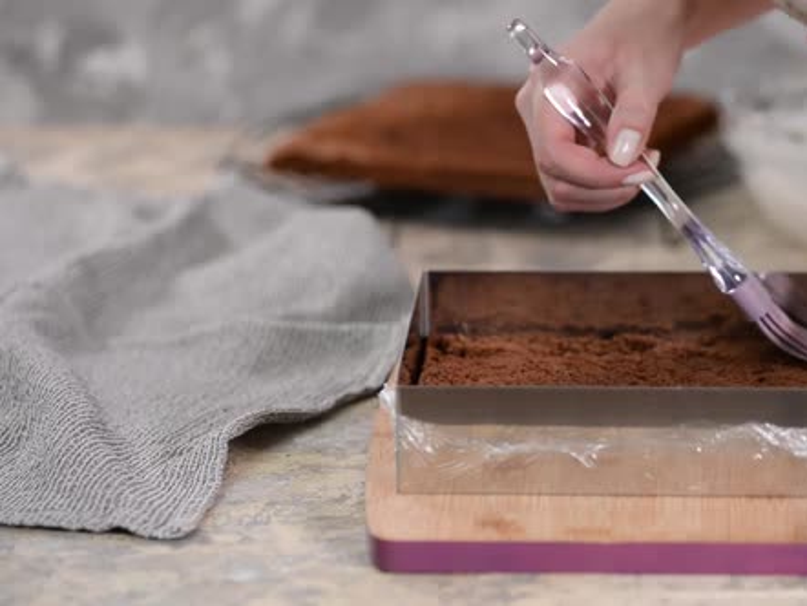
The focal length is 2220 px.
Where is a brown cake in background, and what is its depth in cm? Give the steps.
Position in the image: (450, 141)
Edges: (271, 152), (716, 123)
Size in pixels = sqrt((716 - 271)^2 + (152 - 123)^2) = 446 px
Actual size: about 28.4 cm
Distance from the camera = focal length * actual size / size in pixels = 2220 * 28.4 / 446 = 141.4 cm
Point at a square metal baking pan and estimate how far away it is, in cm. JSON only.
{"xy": [612, 415], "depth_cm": 96.1}
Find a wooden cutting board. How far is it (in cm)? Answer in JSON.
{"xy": [608, 528], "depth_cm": 94.9}
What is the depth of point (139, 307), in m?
1.23
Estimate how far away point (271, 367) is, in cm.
114.0
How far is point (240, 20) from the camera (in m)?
1.64
